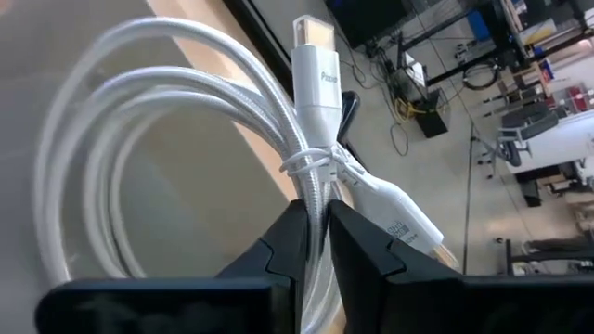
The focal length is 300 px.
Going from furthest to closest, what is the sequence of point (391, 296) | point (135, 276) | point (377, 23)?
1. point (377, 23)
2. point (135, 276)
3. point (391, 296)

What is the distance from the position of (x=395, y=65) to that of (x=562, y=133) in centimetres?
273.6

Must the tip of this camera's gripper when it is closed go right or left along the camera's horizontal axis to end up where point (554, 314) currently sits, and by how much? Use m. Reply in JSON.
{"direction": "right", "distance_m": 0.021}

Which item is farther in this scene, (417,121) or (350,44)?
(417,121)

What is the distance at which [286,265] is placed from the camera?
0.063m

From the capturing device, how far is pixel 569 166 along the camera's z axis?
4116 mm

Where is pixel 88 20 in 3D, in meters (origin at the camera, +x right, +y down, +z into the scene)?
(-0.138, -0.096, 0.199)

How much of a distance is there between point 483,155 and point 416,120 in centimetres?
204.6

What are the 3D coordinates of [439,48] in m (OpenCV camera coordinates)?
(1.679, -1.365, 3.499)

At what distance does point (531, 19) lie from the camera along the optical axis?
256.4 cm

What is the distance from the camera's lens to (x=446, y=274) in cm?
6.1

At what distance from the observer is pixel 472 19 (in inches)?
125.23

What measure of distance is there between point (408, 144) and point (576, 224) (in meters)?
3.381

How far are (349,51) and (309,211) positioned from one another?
2669 millimetres

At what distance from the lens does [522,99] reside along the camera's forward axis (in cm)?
411.4

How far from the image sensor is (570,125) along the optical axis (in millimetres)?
3886

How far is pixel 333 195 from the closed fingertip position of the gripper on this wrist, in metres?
0.009

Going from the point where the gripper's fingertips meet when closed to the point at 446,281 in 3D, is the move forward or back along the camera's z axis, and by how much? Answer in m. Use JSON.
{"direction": "back", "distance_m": 0.065}

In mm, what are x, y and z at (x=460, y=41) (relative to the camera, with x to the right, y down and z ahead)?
(1849, -1391, 3349)

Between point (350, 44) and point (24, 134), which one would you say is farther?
point (350, 44)

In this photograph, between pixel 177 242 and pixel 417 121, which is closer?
pixel 177 242

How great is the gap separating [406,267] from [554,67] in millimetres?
5188

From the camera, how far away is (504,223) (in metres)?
4.353

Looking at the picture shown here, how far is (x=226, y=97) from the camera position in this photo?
0.113 meters

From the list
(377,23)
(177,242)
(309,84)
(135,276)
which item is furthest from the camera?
(377,23)

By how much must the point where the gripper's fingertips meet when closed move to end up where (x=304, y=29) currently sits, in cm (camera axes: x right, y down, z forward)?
(-0.7, -6.9, 0.3)

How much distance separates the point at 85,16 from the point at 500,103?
16.945 ft
